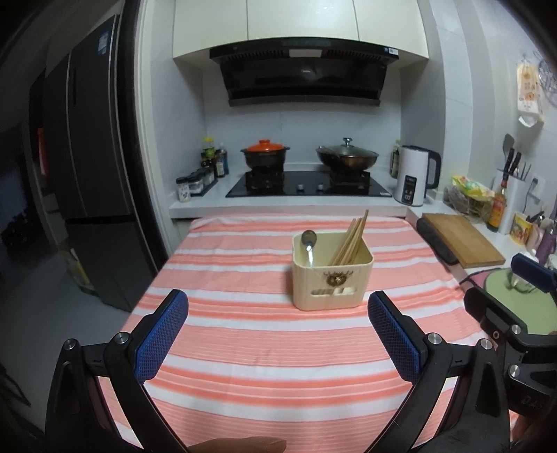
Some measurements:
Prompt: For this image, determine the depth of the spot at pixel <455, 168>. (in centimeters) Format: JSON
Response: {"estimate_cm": 75.4}

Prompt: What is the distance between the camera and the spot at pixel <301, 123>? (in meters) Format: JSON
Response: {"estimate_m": 1.225}

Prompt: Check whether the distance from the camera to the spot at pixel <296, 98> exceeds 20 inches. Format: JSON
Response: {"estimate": true}

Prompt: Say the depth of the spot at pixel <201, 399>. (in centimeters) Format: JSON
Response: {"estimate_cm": 26.8}

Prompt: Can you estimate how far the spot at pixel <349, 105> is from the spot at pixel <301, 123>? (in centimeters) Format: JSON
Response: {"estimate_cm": 33.2}

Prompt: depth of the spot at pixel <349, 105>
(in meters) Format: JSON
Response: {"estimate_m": 1.130}

